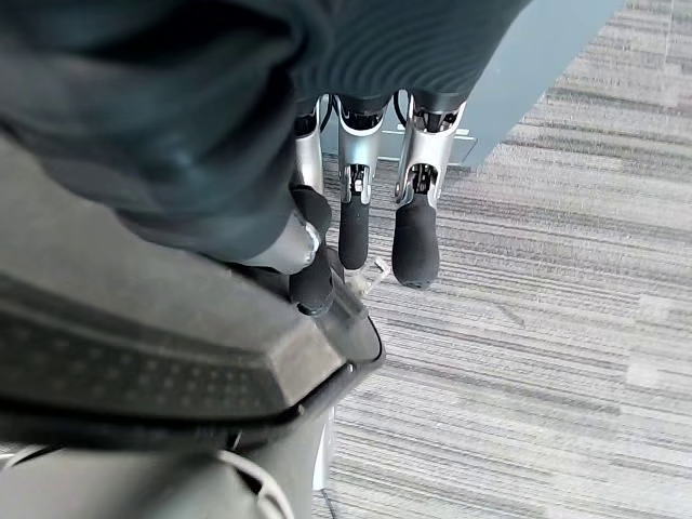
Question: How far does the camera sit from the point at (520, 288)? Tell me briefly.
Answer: 506 millimetres or so.

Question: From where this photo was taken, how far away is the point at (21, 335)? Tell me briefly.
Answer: About 79 millimetres from the camera.

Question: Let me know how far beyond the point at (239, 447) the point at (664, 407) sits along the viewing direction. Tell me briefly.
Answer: 371 millimetres farther.

